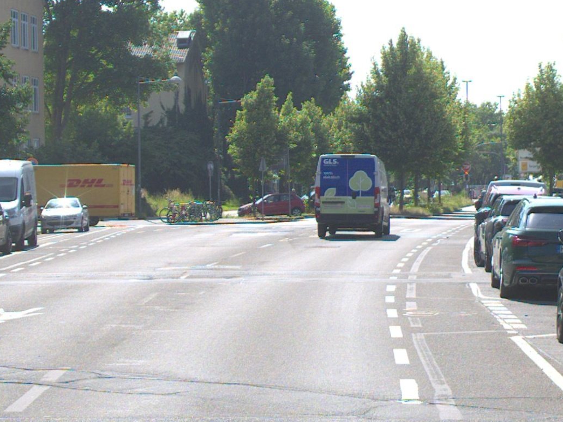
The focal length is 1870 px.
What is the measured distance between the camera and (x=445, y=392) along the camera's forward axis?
14173mm

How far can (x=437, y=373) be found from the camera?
15716 millimetres

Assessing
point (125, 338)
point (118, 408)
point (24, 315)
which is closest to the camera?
point (118, 408)

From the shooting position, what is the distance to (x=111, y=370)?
1607 centimetres

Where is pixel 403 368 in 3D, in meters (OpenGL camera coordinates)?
(1.05, -1.35, -16.10)

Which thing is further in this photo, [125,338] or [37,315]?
[37,315]

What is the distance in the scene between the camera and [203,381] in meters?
15.2

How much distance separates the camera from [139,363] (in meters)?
16.7

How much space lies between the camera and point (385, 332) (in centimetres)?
2010

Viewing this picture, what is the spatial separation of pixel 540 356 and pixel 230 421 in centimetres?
556

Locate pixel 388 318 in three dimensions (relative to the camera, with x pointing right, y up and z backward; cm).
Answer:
(127, -126, -2209)

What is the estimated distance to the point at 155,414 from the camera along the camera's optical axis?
12.9 m

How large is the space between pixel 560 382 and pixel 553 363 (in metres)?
1.49

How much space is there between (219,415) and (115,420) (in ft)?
2.49

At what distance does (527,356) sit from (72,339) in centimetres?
488

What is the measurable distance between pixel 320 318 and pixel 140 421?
9392mm

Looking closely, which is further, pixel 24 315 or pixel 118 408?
pixel 24 315

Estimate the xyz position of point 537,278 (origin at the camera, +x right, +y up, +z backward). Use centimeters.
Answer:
(352, -93, -2568)

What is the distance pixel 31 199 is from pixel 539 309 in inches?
1127

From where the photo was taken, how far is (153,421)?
12457 millimetres

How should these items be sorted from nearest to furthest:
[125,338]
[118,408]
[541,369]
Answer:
[118,408] → [541,369] → [125,338]

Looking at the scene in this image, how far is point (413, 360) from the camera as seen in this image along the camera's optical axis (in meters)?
16.8

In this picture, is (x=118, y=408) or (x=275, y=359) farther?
(x=275, y=359)
